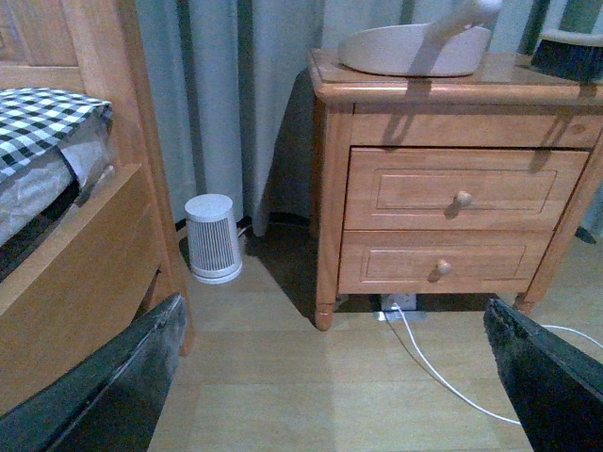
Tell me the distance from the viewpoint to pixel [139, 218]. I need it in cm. 50.5 centimetres
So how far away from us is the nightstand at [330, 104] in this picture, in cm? 55.2 centimetres
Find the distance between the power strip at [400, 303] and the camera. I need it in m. 0.853 metres
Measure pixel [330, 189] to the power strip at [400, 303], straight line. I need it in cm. 38.1 centimetres
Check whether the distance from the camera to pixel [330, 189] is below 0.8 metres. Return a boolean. true
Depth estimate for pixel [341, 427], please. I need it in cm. 62.5 centimetres
